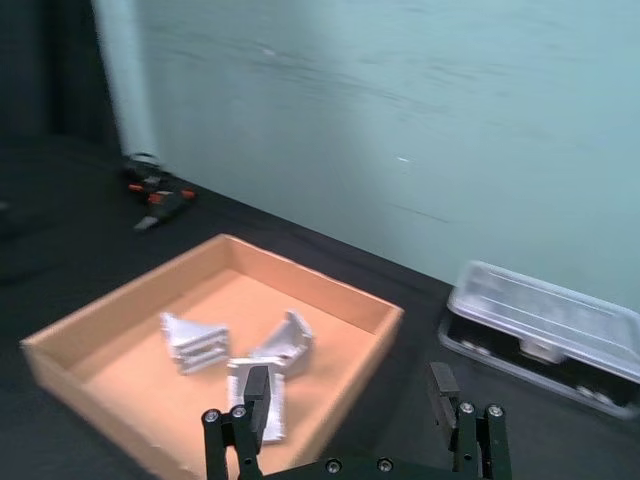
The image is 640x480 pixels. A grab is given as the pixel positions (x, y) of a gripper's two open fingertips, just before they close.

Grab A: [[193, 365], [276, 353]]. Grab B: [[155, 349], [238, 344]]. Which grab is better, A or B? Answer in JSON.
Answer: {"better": "B", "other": "finger_hits_object"}

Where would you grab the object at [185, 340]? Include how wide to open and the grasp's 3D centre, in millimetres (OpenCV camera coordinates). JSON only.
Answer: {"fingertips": [[147, 341], [242, 361]], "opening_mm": 80, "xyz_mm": [-99, 88, 312]}

